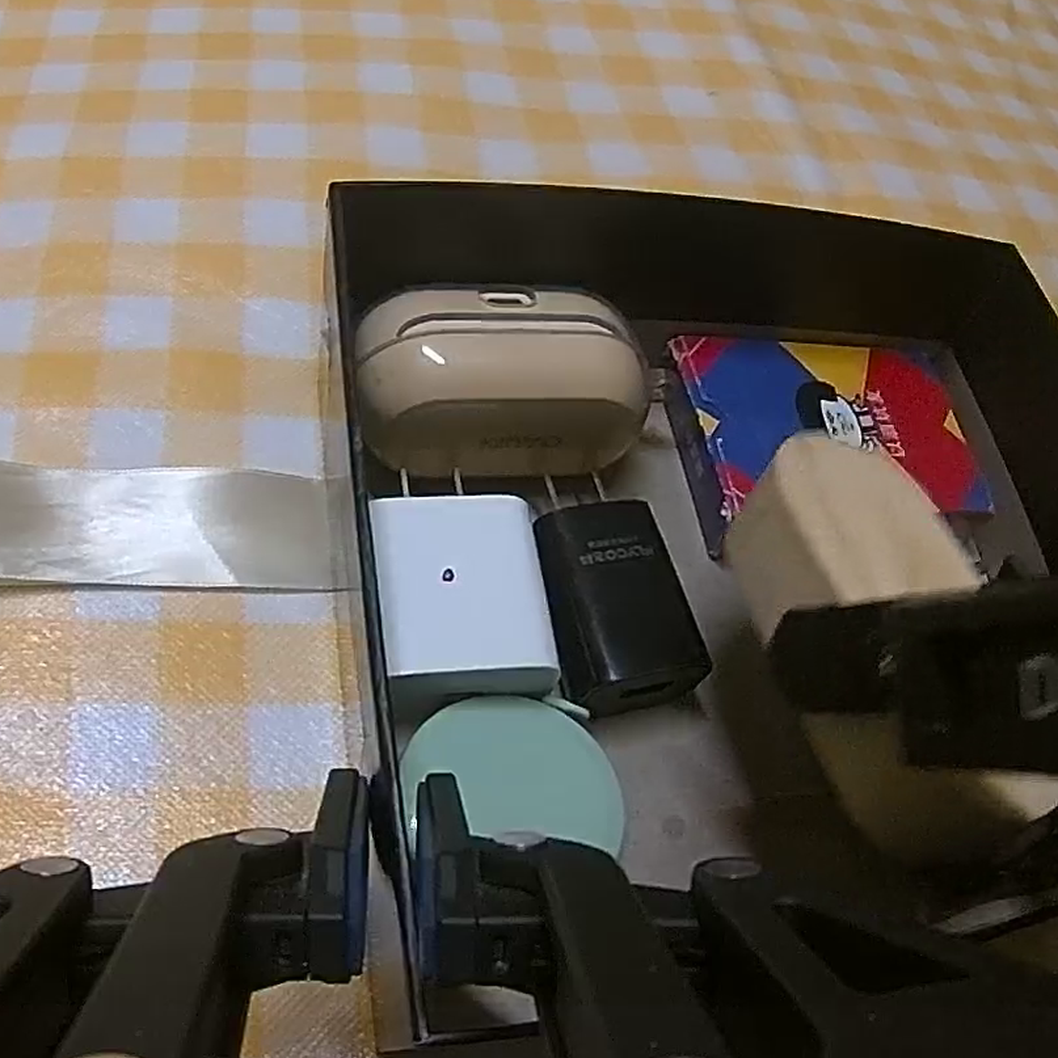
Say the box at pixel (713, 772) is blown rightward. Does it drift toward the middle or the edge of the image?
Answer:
the edge
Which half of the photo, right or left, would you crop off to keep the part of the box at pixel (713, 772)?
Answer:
left
